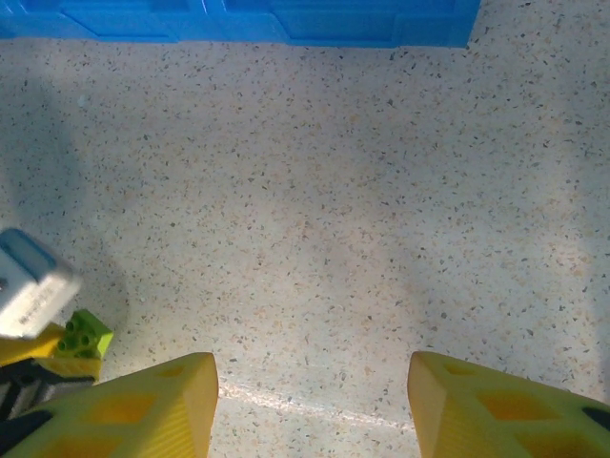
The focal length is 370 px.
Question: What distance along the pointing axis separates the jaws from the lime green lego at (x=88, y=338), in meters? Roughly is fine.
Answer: ~0.13 meters

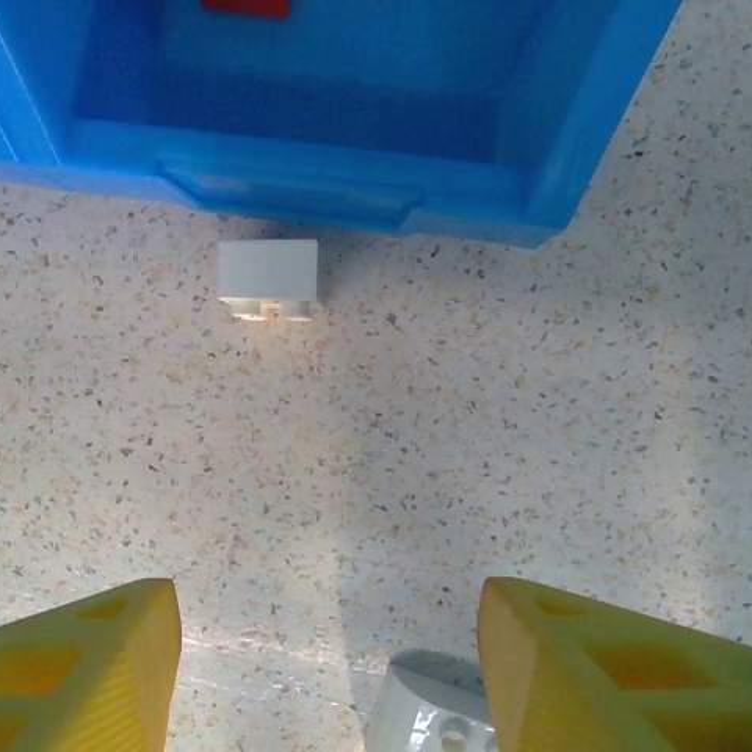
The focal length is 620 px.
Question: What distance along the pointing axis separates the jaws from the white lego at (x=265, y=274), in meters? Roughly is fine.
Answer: ~0.12 meters

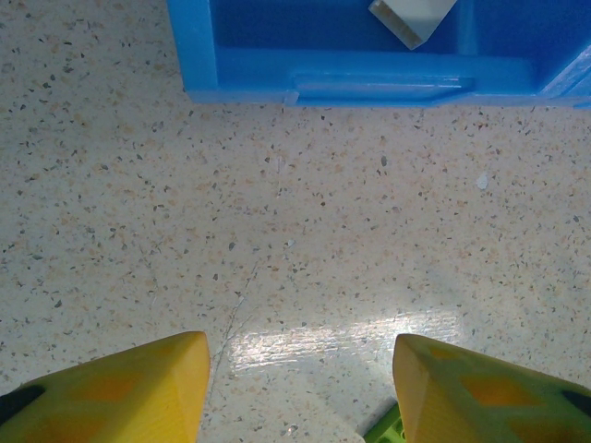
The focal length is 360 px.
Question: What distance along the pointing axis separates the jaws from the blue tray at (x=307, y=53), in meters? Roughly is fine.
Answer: ~0.08 meters

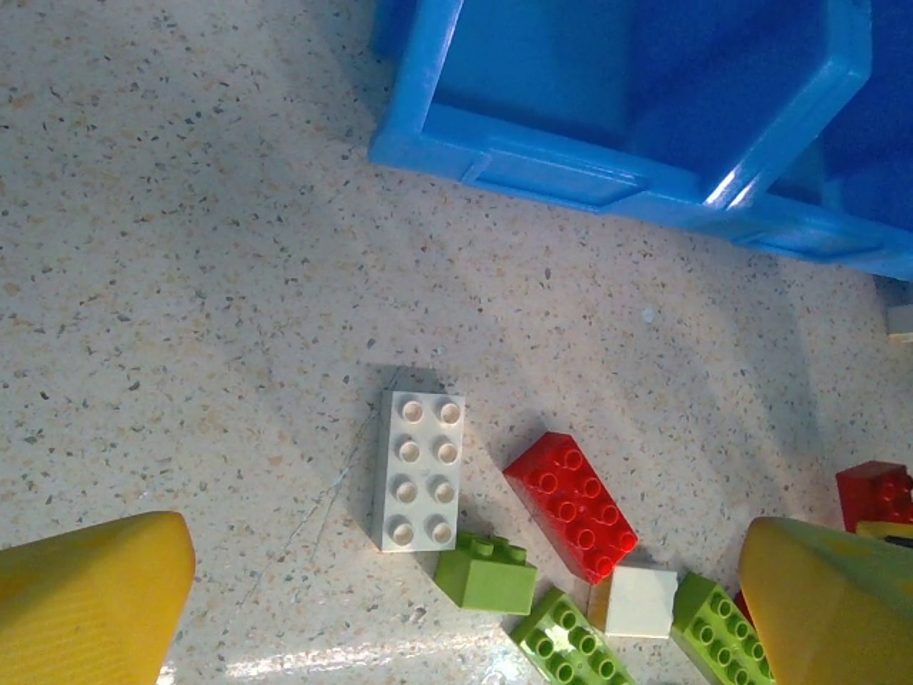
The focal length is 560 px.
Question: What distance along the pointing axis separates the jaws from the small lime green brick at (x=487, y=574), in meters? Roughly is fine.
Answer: ~0.09 meters

